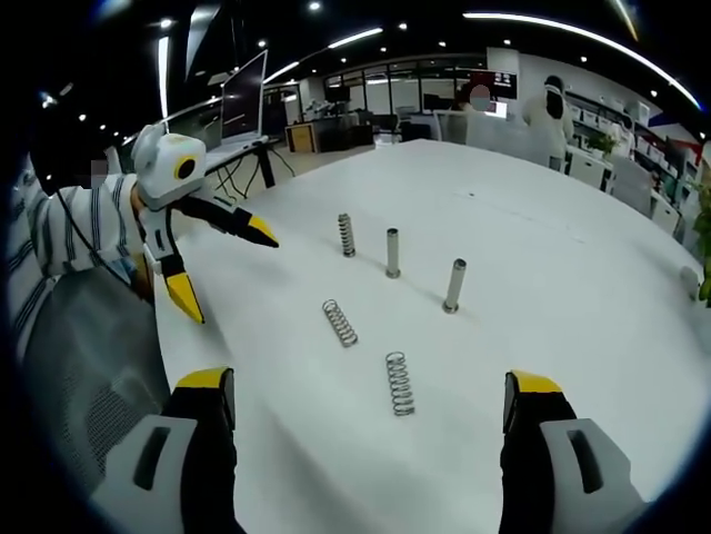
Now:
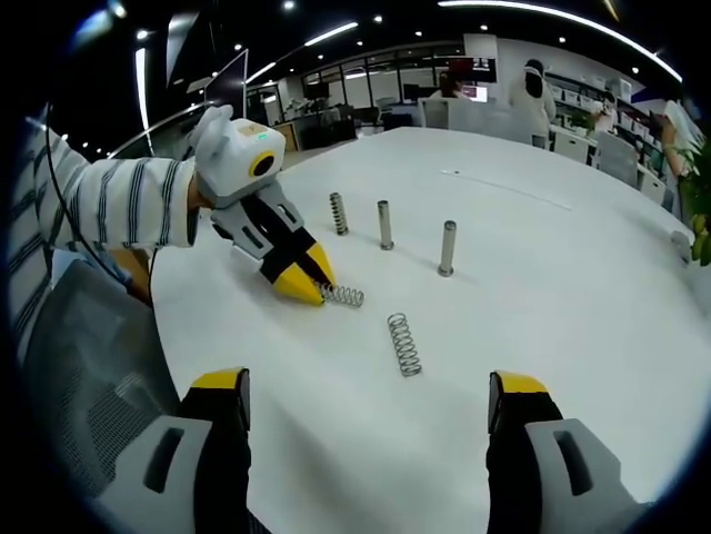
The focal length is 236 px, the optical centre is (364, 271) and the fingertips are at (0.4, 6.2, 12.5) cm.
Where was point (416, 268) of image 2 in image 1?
[420, 302]
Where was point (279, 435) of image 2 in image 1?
[271, 443]
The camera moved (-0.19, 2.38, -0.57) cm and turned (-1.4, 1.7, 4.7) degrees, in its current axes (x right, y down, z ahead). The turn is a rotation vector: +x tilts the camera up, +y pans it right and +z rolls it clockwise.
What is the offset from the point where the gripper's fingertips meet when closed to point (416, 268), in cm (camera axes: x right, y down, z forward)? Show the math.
Same point in image 1: (420, 302)
Lens distortion: small
Corrected for the turn = (420, 302) rotated by (1.4, -1.7, -4.7) degrees = (415, 292)
Disparity in y = 292 - 268 = 24 px
Pixels from centre = 292 - 271 = 21 px
Depth = (focal length * move down - pixels from centre * move ahead) / disparity = (236 * 2.38 - 21 * (-0.57)) / 24 = (561.68 - (-11.97)) / 24 = 573.65 / 24 = 23.9 cm
Right of the camera = (x - centre x) * depth / focal length = (416 - 364) * 23.9 / 236 = 5.3 cm
Down from the camera = (y - centre y) * depth / focal length = (268 - 271) * 23.9 / 236 = -0.3 cm
Offset = (right, down, depth) - fingertips = (5.3, -0.3, 23.9) - (0.4, 6.2, 12.5) = (4.9, -6.5, 11.4) cm
Between the fingers? no
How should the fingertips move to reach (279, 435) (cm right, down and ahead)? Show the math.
Same point in image 1: (271, 443)
Lens distortion: too large to triangulate
Depth by eye ~ 13.3 cm
Right of the camera ~ -6.2 cm
Down from the camera ~ 11.9 cm
Offset = (right, down, depth) - fingertips = (-6.2, 11.9, 13.3) - (0.4, 6.2, 12.5) = (-6.6, 5.7, 0.8) cm
Between the fingers? no
